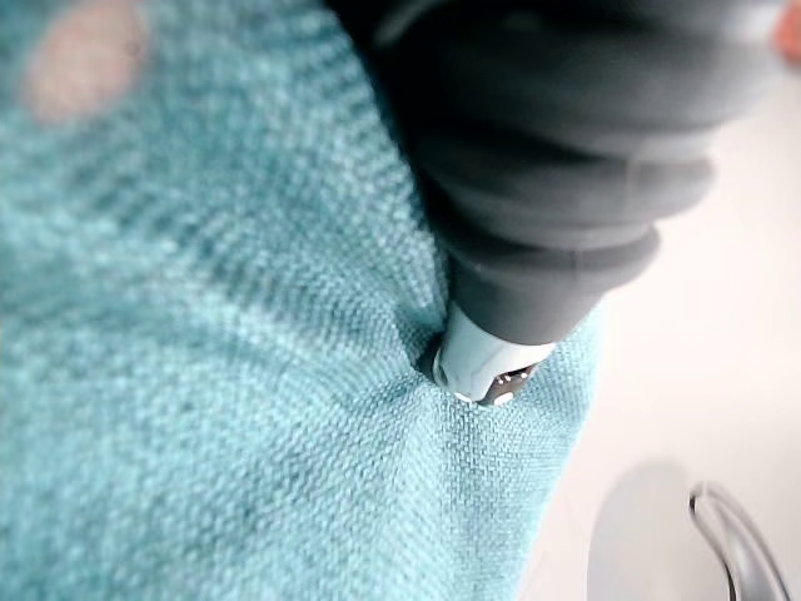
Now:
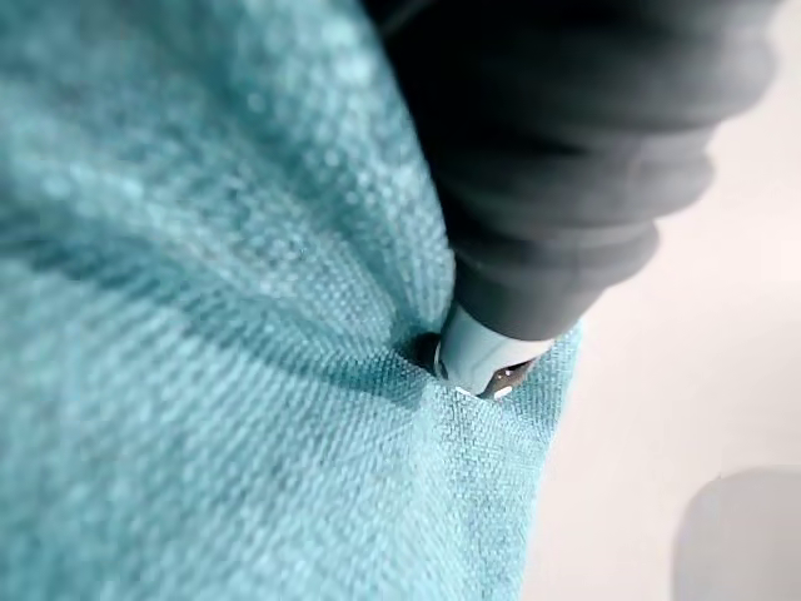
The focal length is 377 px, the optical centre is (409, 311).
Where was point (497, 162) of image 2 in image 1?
on the gripper
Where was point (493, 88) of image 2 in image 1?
on the gripper
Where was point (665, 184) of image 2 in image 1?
on the gripper
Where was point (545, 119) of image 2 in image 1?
on the gripper
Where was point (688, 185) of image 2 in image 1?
on the gripper
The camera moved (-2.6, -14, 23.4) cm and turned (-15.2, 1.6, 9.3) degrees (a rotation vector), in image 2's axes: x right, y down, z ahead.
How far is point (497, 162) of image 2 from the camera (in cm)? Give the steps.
Same point in image 1: it moves with the camera, so can't triangulate
Depth by eye ≈ 8.0 cm
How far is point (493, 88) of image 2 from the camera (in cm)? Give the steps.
Same point in image 1: it moves with the camera, so can't triangulate
Depth by eye ≈ 4.8 cm
